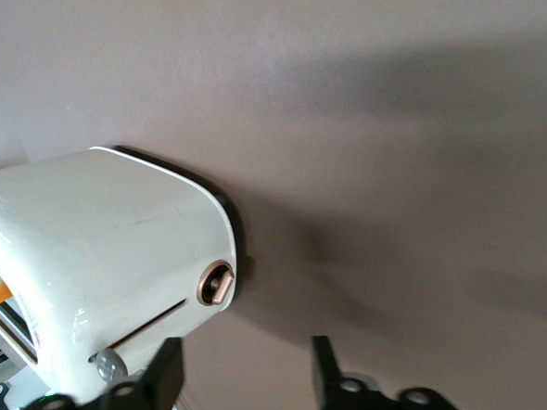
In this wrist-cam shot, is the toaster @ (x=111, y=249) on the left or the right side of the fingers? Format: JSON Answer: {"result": "left"}
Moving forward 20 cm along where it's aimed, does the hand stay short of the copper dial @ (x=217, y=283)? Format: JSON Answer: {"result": false}
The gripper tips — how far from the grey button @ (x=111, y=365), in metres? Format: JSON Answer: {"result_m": 0.104}
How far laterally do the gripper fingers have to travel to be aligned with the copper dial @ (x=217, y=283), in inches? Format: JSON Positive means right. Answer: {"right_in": -1.4}
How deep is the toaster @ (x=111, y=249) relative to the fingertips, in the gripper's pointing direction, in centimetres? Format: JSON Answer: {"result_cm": 7.7}
